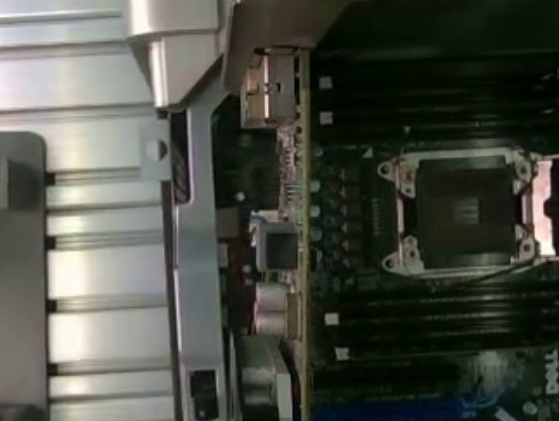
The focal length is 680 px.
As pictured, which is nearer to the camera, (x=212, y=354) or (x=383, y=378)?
(x=212, y=354)

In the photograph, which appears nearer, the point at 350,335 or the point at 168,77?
the point at 168,77

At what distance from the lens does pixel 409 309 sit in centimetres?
41.2

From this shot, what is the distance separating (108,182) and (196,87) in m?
0.172

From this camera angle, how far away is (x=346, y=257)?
40.9 centimetres

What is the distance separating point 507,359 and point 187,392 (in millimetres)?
239

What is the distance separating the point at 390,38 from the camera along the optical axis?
359 mm

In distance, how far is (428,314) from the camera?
41.3 centimetres

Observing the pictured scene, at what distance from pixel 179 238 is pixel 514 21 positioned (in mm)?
196

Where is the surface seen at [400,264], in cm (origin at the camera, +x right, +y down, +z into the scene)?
(7.2, 3.3, 41.3)

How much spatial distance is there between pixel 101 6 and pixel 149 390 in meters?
0.241

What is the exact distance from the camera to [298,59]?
152 millimetres

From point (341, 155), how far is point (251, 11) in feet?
0.929

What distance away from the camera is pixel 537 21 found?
0.343 meters

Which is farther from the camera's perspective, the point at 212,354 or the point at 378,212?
the point at 378,212

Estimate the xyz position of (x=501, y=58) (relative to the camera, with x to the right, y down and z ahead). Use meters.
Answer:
(0.130, -0.089, 0.416)

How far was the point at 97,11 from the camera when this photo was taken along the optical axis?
42.1 cm

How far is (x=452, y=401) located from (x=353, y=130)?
0.566 feet

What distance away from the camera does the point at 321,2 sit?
0.131 meters

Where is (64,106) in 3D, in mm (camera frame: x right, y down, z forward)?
(-134, -64, 418)

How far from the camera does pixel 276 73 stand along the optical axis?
0.149 metres
